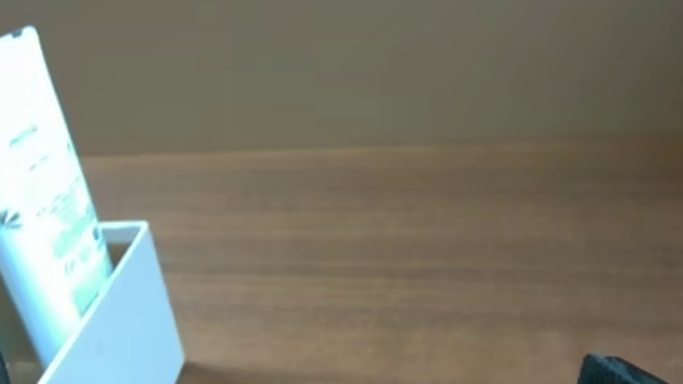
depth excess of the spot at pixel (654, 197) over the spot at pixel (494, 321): 0.108 m
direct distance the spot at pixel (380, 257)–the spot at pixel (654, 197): 0.231 m
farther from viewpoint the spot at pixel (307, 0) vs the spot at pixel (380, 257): the spot at pixel (307, 0)
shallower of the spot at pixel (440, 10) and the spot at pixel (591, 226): the spot at pixel (591, 226)
